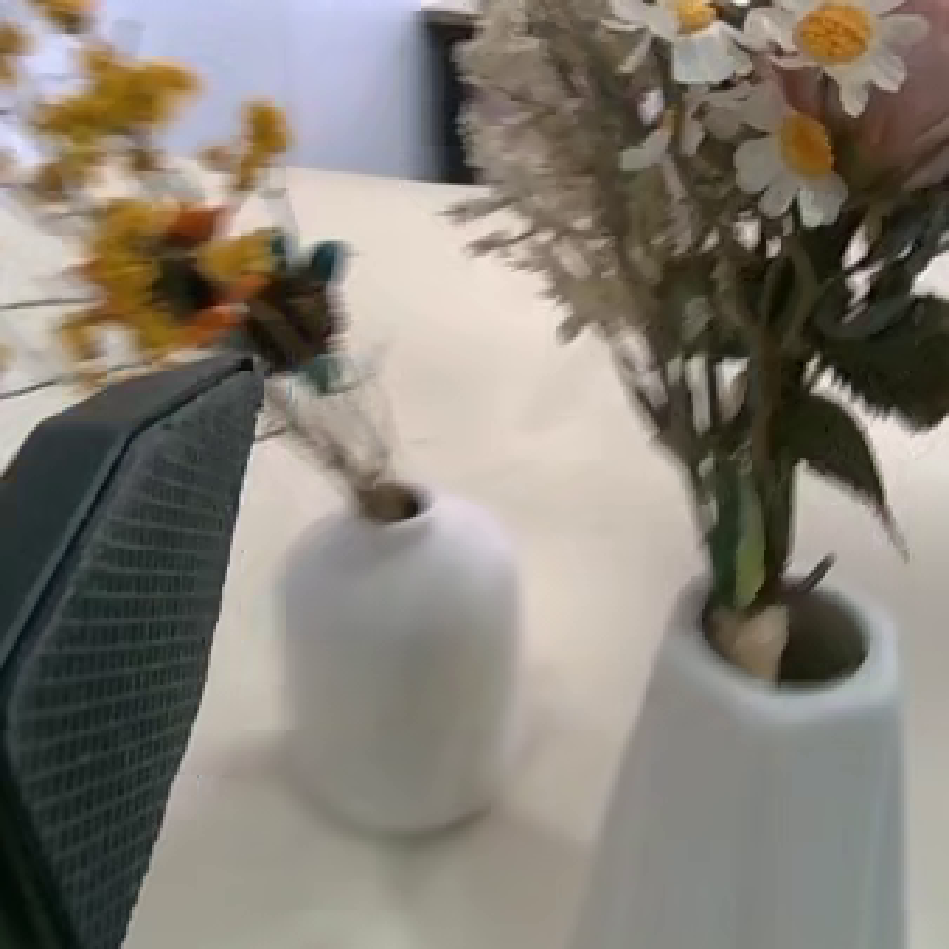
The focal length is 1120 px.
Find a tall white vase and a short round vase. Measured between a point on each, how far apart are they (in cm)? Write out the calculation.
Tall white vase: pixel (753, 835), depth ≈ 19.9 cm
Short round vase: pixel (394, 658), depth ≈ 29.7 cm
Gap across the image ≈ 7.8 cm
Depth gap = 29.7 - 19.9 = 9.8 cm
Straight-line distance = sqrt(gap across the image^2 + depth gap^2) = sqrt(7.8^2 + 9.8^2) = 12.5 cm
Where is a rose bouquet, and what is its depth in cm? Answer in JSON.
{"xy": [894, 21], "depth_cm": 15.8}
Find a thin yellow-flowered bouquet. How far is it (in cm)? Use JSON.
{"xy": [138, 214], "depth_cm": 24.0}
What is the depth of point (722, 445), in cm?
20.0
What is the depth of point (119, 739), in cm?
7.0
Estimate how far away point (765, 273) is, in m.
0.18
